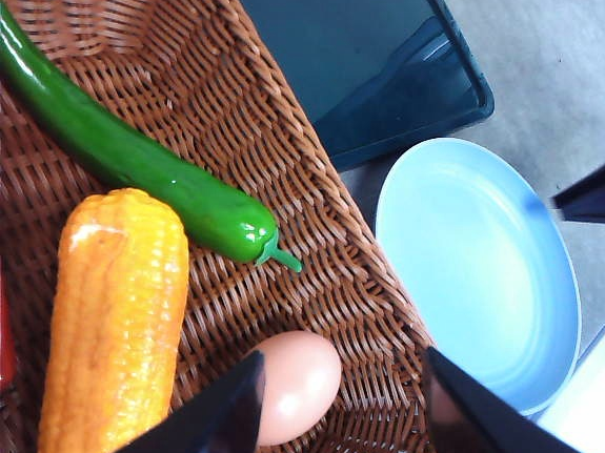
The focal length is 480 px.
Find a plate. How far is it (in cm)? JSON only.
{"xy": [470, 241], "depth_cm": 37.9}
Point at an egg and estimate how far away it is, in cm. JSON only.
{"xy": [302, 365], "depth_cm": 21.3}
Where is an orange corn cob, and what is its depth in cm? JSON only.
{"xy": [118, 315], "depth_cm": 17.1}
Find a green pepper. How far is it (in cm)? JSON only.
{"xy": [227, 221], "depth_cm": 22.0}
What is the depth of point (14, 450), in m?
0.180
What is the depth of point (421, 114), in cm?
38.9
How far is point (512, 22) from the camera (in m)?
0.536
